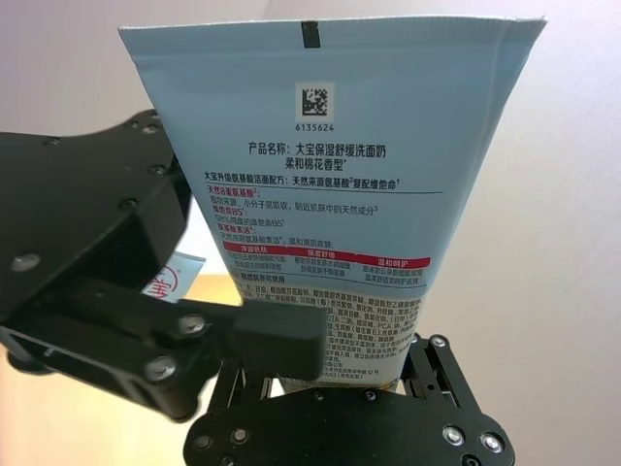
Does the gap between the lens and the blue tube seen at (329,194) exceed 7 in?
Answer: No
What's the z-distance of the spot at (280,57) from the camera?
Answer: 2.7 in
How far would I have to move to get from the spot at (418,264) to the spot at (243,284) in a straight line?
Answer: 1.9 in
